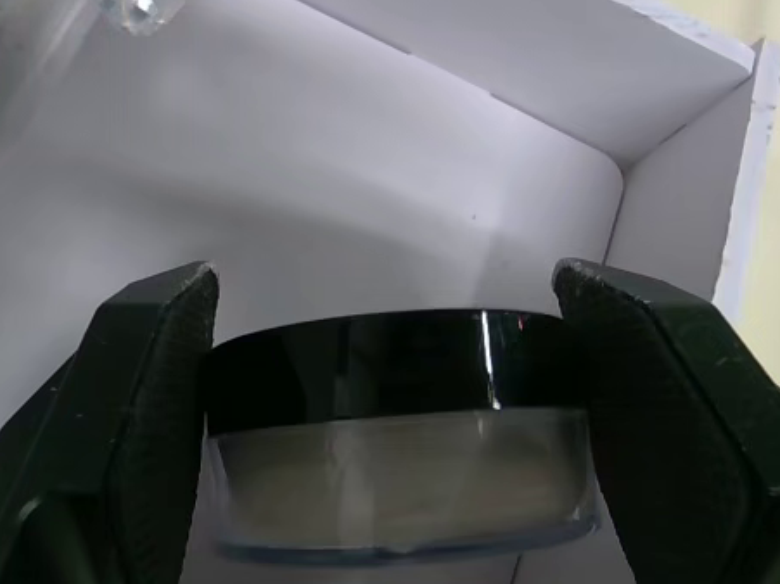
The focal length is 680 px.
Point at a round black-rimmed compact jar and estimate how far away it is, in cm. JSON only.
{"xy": [383, 438], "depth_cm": 7.3}
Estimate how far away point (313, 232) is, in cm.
14.8
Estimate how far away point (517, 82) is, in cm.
14.8
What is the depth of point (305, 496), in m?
0.074
